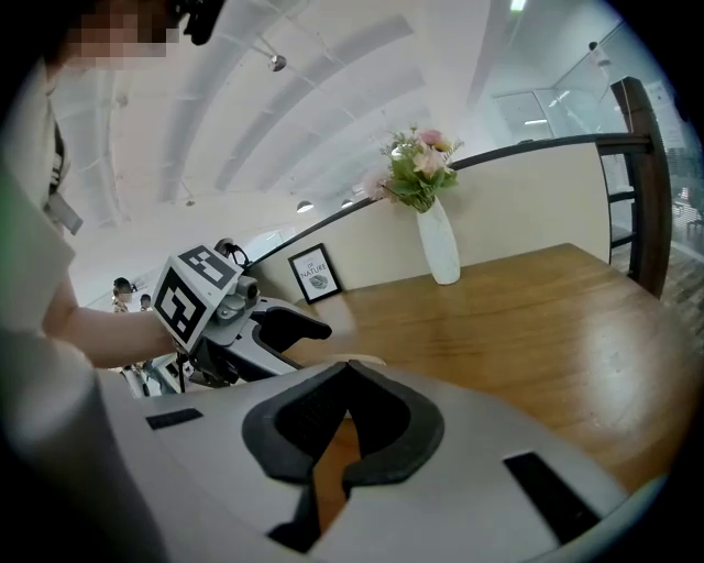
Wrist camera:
Taking depth into account, point (275,253) and point (340,144) are 454.8 centimeters apart.
The distance from the camera to point (275,253) is 77.3 centimeters.
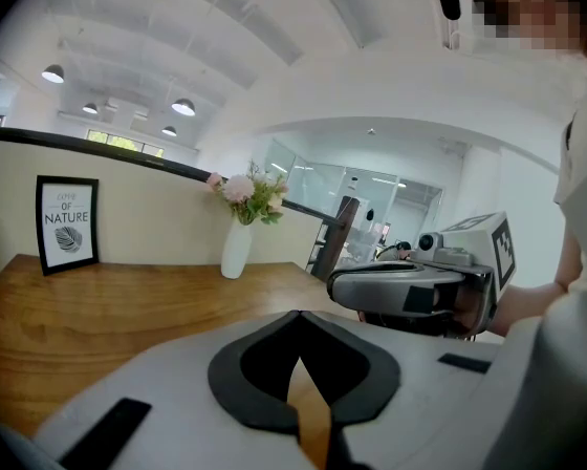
Taking depth into account, point (408,301) and point (152,196) are 53.3 centimeters apart.
The distance from the camera to point (307,194) is 410.4 centimeters.
